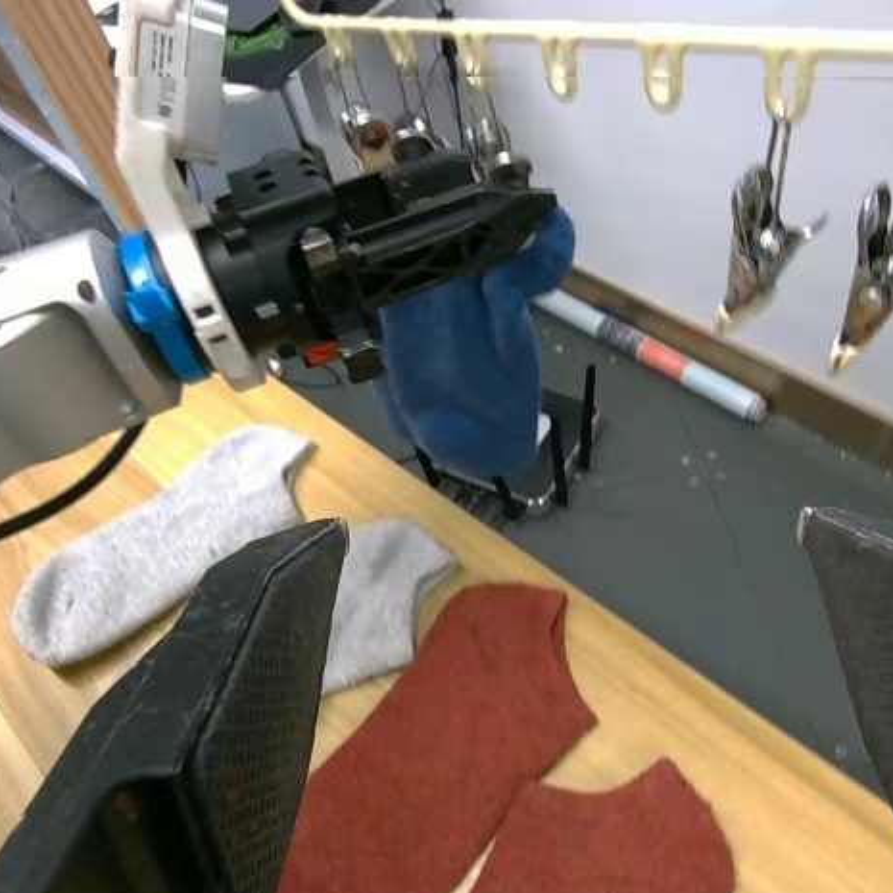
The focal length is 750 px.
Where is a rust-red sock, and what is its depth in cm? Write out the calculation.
Pixel: (410, 797)
Endpoints: (370, 718), (500, 820)
Apparent span = √((500 - 370)² + (820 - 718)²) = 165 px
True span ≈ 7.6 cm
Distance = focal length · true span / apparent span = 750 · 7.6 / 165 = 34.5 cm
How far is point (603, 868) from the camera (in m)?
0.303
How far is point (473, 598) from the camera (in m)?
0.382
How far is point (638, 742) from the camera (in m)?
0.337
